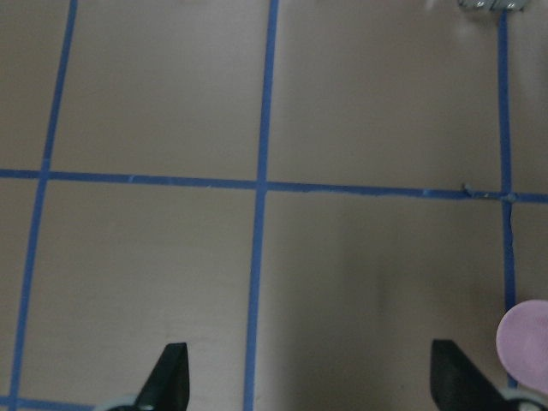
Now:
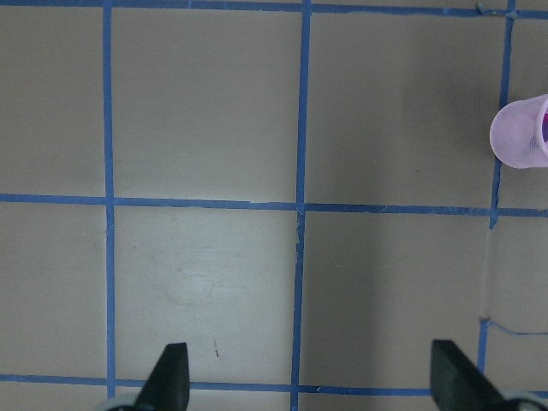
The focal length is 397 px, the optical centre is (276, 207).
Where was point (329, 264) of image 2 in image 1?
out of view
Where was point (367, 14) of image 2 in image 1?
[332, 194]
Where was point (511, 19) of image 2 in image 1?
[509, 203]
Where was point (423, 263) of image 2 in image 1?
out of view
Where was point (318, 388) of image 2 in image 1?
out of view
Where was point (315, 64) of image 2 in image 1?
[269, 250]
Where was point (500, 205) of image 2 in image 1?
out of view
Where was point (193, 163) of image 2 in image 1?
[112, 367]
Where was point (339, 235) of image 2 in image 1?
out of view
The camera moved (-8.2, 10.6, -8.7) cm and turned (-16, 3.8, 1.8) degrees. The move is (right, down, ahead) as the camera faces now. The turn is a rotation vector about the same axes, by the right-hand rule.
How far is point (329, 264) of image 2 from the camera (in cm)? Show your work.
Same point in image 1: out of view, so can't triangulate
Depth ≈ 50.9 cm
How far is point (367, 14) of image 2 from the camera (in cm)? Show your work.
Same point in image 1: (332, 194)
Lens distortion: small
Corrected for the turn = (332, 194) rotated by (16, -3.8, -1.8) degrees = (305, 78)
Disparity in y = 78 - 14 = 64 px
Pixels from centre = 78 - 207 = -129 px
Depth = (focal length · move down - pixels from centre · move ahead) / disparity = (397 · 10.6 - (-129) · (-8.7)) / 64 = (4208.2 - 1122.3) / 64 = 3085.9 / 64 = 48.2 cm
